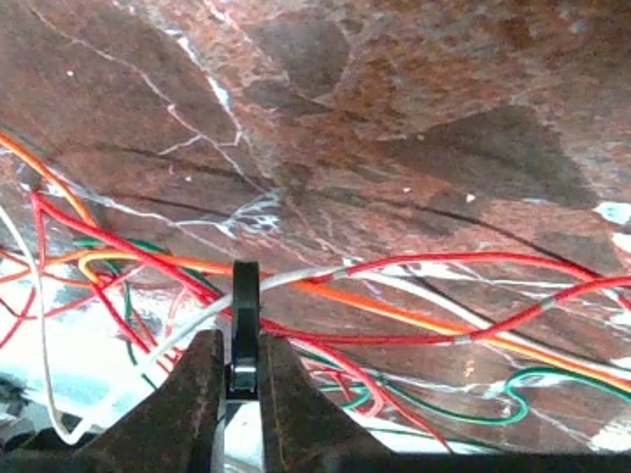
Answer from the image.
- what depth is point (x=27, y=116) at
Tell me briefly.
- Looking through the camera, point (x=27, y=116) is about 13.8 cm away.
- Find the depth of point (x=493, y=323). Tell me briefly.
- Seen from the camera, point (x=493, y=323) lies at a depth of 16.2 cm.
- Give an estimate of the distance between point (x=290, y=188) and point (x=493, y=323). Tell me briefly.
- As the crow flies, point (x=290, y=188) to point (x=493, y=323) is 6.1 cm.
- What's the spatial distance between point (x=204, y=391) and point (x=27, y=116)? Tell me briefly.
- The distance of point (x=204, y=391) from point (x=27, y=116) is about 7.5 cm.
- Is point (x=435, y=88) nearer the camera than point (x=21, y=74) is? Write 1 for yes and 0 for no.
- 1
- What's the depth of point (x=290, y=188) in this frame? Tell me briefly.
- Point (x=290, y=188) has a depth from the camera of 13.3 cm.
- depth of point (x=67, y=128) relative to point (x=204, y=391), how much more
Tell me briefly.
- How much farther point (x=67, y=128) is than point (x=204, y=391) from the camera: 3.7 cm.
